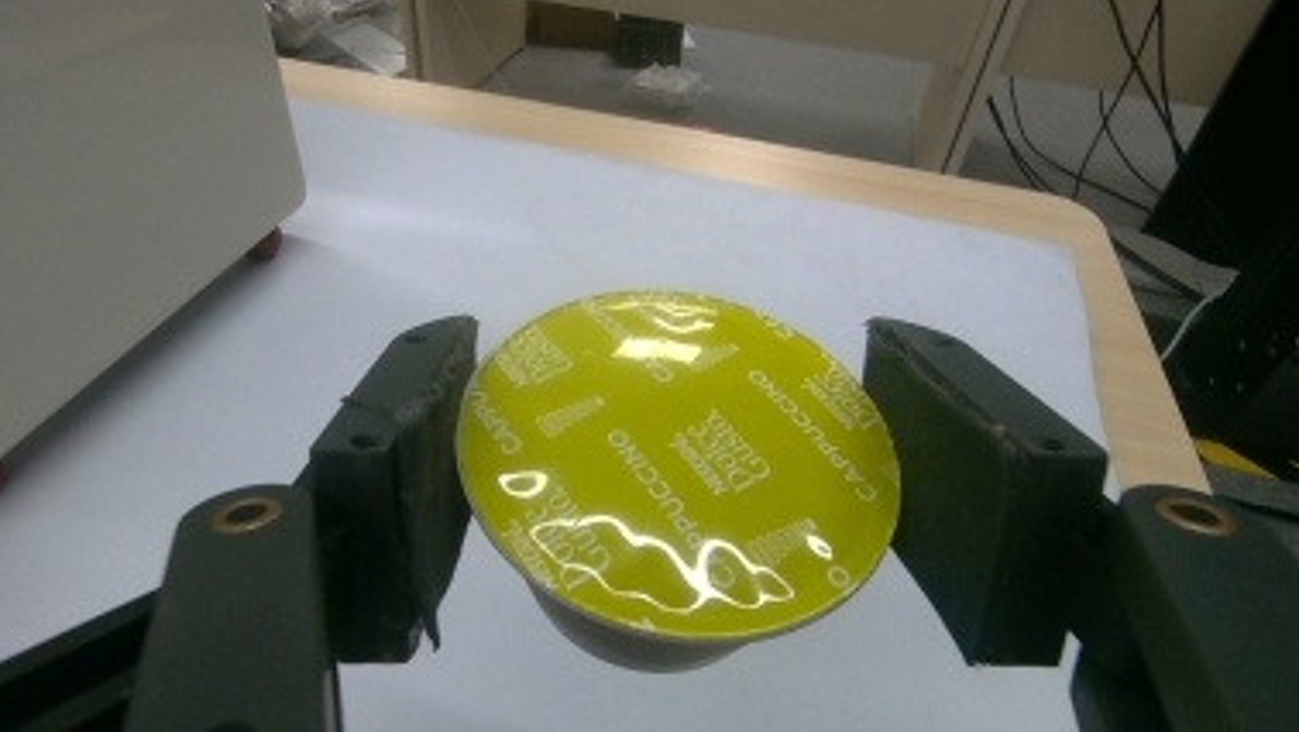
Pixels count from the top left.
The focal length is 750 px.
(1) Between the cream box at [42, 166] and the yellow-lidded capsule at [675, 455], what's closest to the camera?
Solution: yellow-lidded capsule
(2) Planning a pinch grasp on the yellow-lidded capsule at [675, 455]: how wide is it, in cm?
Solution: 5.0
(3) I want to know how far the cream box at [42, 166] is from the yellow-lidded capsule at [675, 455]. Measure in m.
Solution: 0.186
